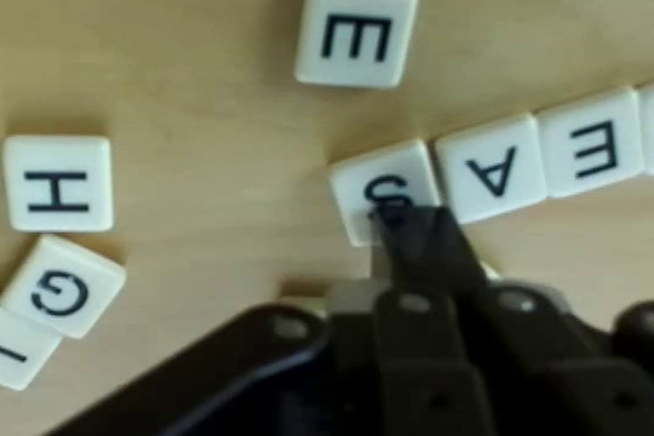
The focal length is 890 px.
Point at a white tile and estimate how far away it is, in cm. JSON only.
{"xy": [359, 9], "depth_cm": 14.8}
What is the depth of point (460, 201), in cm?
17.0
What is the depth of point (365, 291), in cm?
14.8
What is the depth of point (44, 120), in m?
0.159
